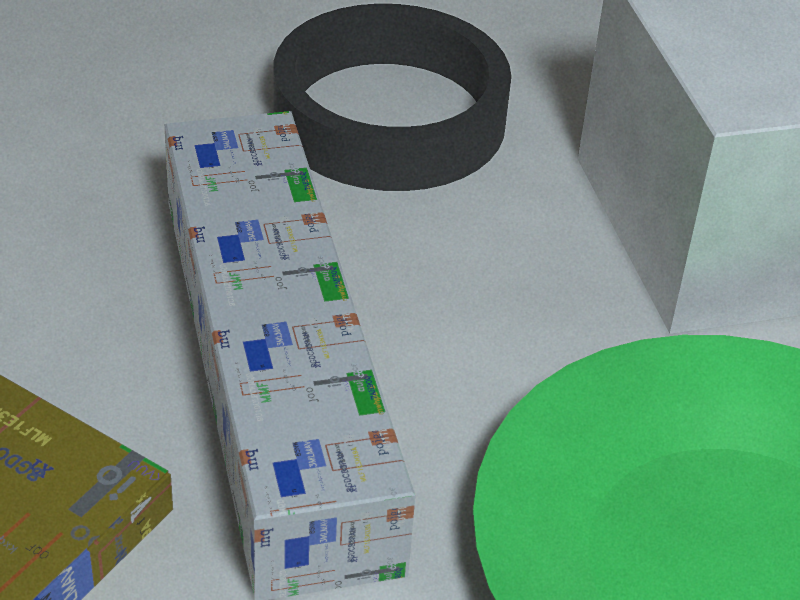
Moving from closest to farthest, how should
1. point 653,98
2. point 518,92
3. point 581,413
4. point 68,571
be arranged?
point 68,571 < point 581,413 < point 653,98 < point 518,92

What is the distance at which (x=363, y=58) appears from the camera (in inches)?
26.55

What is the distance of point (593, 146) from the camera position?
61.6 centimetres

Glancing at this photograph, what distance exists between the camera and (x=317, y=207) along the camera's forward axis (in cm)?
54.6

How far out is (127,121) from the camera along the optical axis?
64.0cm

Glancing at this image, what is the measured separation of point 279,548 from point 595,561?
97 millimetres

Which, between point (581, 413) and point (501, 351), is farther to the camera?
point (501, 351)

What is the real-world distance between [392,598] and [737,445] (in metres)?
0.127

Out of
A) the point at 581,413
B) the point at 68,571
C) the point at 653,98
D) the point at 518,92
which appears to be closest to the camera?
the point at 68,571

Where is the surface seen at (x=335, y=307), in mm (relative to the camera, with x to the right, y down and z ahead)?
(-20, 2, 511)

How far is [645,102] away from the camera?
55.9cm

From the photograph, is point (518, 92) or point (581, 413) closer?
point (581, 413)

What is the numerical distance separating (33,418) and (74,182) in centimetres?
13.9

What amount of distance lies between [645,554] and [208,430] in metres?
0.144

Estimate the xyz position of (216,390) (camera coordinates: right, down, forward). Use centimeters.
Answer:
(-5.8, 2.8, 50.8)

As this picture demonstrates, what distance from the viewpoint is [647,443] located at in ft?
1.702

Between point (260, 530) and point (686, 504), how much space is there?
138 millimetres

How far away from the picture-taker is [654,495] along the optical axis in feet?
1.659

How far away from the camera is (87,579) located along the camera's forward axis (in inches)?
18.43

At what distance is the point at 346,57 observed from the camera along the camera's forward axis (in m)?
0.670

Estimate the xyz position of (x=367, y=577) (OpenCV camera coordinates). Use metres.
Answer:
(-0.010, 0.082, 0.477)

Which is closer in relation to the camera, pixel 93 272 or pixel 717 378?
pixel 717 378

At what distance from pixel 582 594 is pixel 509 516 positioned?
1.22 inches
